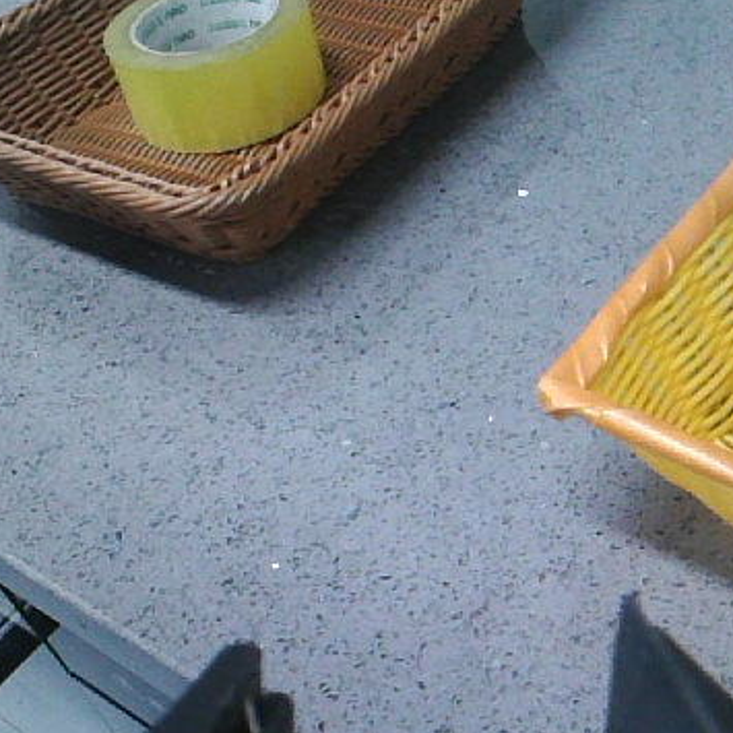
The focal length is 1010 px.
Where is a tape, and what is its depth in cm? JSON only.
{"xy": [215, 62], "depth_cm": 50.9}
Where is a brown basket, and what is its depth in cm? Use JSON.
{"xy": [23, 96], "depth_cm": 57.7}
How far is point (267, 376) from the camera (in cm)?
44.5
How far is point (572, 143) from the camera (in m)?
0.534
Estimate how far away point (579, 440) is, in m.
0.397
